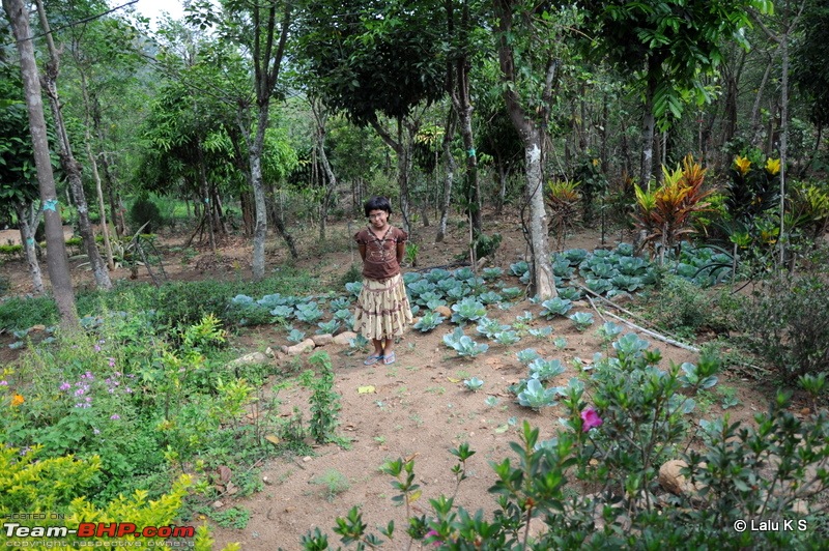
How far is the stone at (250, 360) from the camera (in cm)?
448.0
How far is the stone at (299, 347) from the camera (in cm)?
492.2
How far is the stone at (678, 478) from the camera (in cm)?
246.1
